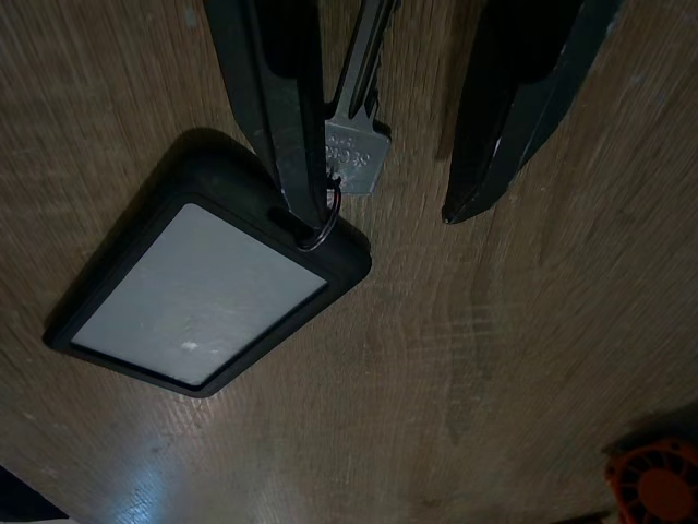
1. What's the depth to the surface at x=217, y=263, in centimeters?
13.3 cm.
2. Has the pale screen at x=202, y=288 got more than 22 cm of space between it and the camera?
No.
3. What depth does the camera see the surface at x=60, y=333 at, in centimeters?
14.8 cm.
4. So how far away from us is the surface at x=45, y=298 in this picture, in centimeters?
14.3 cm.
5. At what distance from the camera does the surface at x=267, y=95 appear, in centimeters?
6.6 cm.
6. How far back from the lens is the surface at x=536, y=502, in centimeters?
34.0 cm.
